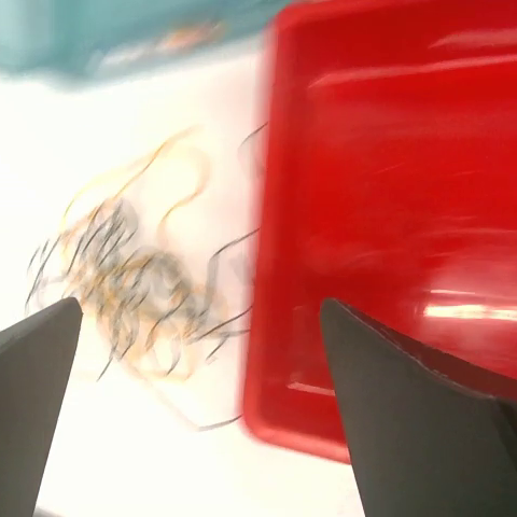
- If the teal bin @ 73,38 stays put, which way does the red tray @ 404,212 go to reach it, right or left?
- Left.
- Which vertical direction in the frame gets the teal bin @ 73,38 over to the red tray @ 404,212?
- Down.
